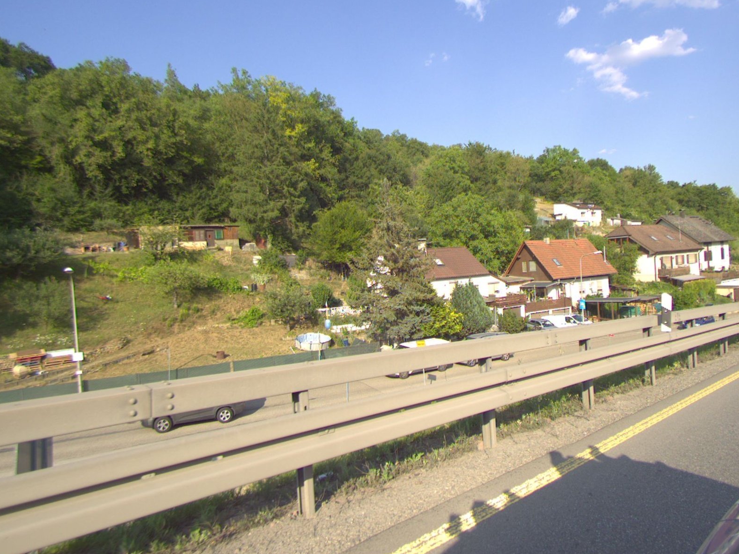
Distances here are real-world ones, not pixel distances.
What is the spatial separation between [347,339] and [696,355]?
104ft

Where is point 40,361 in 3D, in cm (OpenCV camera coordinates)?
(-2094, 518, 3000)

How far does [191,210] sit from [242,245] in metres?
8.99

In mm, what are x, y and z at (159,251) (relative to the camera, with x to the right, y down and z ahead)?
(-20972, -2429, 46778)

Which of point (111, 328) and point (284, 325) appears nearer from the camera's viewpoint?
point (111, 328)

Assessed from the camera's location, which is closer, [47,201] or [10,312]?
[10,312]

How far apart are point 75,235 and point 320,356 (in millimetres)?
35453

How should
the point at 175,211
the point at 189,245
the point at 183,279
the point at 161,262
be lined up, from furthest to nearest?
1. the point at 175,211
2. the point at 189,245
3. the point at 183,279
4. the point at 161,262

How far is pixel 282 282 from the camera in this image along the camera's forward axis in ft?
135

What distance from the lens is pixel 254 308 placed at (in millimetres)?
41715

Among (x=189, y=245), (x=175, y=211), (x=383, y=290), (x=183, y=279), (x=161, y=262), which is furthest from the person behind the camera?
(x=175, y=211)

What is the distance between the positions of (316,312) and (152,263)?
706 inches

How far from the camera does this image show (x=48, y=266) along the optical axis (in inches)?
1659

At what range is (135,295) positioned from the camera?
40.8 metres

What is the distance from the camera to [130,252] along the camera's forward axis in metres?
47.6

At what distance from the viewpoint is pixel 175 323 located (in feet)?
127

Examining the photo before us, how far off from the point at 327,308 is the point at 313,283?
2.66 meters

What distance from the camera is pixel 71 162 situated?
53316 mm

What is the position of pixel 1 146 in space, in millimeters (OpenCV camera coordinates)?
(-39703, -13526, 50707)

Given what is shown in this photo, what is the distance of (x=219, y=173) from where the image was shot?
253ft

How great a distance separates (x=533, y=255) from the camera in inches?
2160

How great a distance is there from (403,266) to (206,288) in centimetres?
2089

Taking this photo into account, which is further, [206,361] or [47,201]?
[47,201]
